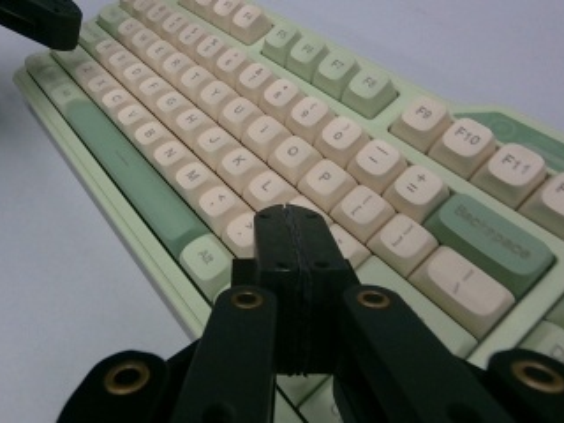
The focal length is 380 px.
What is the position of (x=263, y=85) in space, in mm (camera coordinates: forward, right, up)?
(184, -9, 61)

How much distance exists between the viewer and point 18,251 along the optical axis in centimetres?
18.7

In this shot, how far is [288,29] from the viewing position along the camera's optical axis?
0.195 m

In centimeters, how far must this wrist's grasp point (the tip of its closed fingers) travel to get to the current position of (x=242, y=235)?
3.6

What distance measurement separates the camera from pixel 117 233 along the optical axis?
185 millimetres

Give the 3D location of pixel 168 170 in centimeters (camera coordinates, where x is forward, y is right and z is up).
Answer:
(16.8, -5.1, 1.9)

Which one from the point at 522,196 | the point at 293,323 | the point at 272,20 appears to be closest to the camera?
the point at 293,323

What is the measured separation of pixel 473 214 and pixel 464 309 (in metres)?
0.033

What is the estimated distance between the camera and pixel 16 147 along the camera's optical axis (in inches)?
9.06

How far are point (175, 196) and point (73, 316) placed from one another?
2.85 inches

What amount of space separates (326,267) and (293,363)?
19mm

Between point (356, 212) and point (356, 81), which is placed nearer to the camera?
point (356, 212)

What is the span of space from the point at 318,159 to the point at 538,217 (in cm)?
7.9

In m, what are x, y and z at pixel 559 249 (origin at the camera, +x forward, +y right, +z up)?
(0.132, 0.090, -0.012)

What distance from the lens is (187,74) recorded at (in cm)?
19.8

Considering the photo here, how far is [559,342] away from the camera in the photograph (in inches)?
4.49

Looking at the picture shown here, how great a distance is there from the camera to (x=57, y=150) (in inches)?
8.82

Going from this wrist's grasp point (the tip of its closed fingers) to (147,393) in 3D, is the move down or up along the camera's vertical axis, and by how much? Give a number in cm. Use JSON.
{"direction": "down", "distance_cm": 1.7}

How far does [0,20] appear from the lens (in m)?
0.183

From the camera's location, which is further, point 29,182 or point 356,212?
point 29,182

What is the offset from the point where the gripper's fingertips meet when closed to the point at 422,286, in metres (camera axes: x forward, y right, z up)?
(0.017, 0.046, -0.018)

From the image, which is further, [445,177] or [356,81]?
[356,81]

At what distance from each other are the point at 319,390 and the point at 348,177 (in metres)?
0.078

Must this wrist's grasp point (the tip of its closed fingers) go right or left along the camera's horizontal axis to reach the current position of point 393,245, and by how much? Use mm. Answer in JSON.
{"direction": "right", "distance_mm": 39}

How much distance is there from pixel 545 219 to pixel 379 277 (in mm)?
58

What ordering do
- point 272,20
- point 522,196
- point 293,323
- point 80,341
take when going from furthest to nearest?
point 272,20 → point 80,341 → point 522,196 → point 293,323

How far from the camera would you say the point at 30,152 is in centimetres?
22.6
